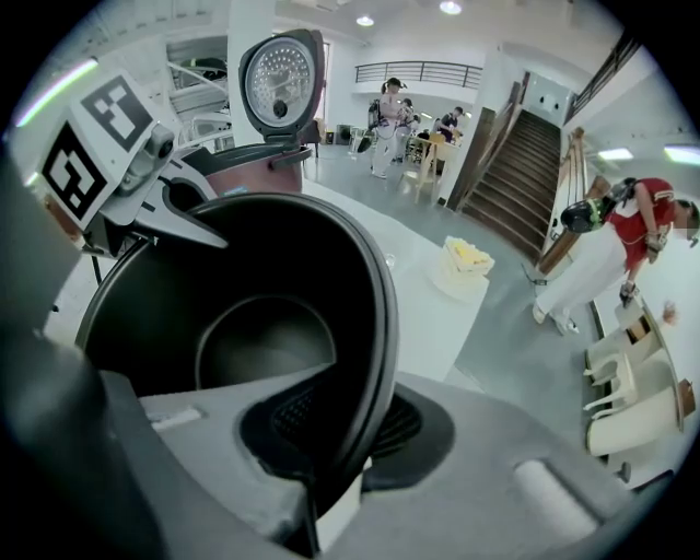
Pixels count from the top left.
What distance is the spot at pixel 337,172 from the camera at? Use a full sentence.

The spot at pixel 337,172 sits 258.4 centimeters from the camera.

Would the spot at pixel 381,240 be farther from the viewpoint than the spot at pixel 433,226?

no

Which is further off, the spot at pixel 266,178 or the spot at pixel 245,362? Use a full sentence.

Of the spot at pixel 266,178 and the spot at pixel 245,362, the more remote from the camera is the spot at pixel 266,178.

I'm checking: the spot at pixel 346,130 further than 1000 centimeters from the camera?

no

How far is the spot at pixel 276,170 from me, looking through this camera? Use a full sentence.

The spot at pixel 276,170 is at a depth of 24.5 centimeters.

